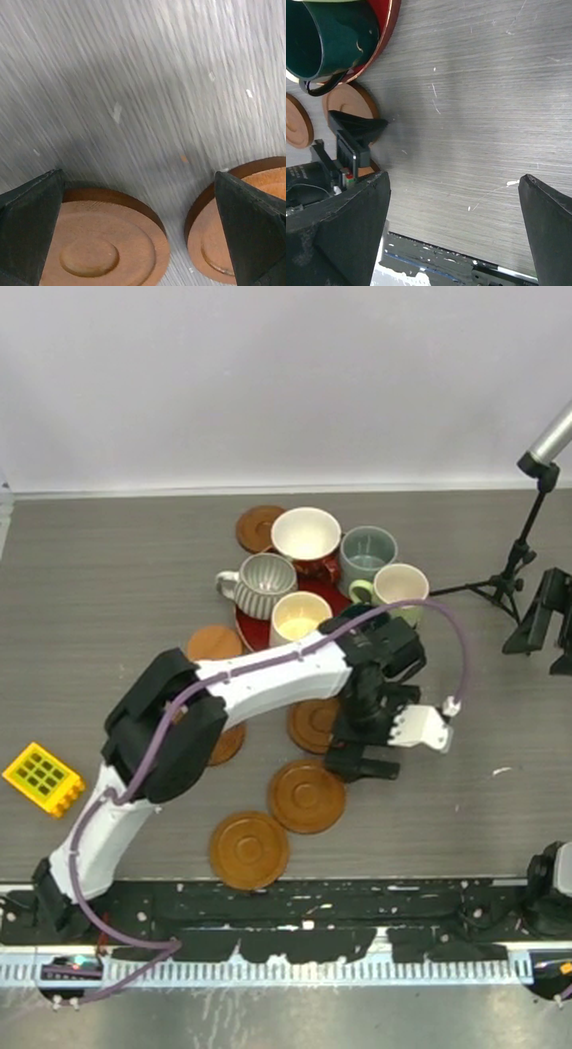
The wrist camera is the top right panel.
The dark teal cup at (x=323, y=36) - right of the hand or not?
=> No.
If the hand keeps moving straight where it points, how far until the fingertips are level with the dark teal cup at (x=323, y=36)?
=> 15.0 centimeters.
